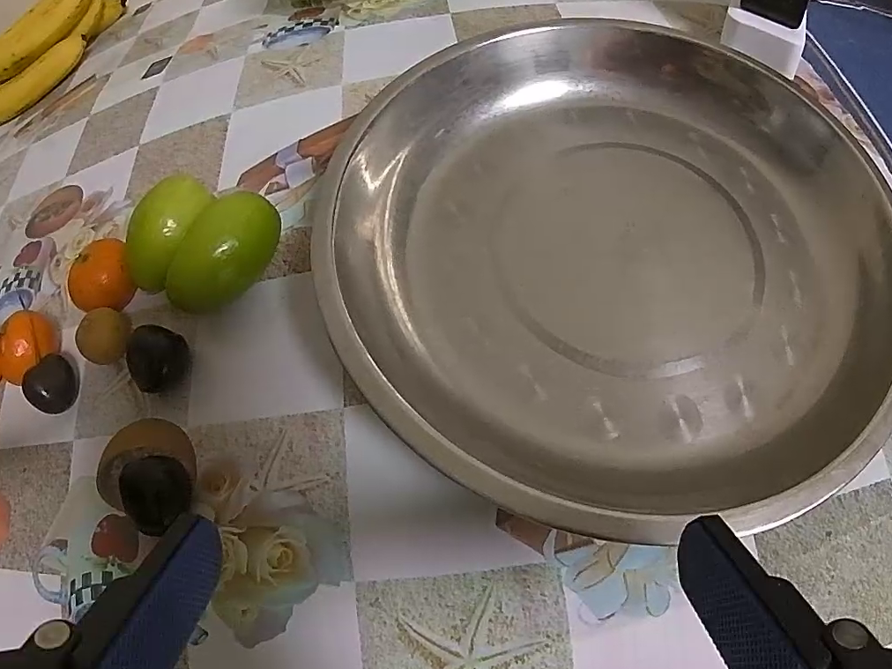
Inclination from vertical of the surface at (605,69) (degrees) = 37
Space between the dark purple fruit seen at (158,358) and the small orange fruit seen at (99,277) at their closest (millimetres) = 32
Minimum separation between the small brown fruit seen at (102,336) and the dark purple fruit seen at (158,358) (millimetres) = 16
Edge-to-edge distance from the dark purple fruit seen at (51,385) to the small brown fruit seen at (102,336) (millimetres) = 11
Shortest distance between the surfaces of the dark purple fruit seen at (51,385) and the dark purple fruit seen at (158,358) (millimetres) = 41
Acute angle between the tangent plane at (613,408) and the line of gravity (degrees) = 89
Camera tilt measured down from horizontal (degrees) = 63
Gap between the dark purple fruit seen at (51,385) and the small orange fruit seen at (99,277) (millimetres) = 23
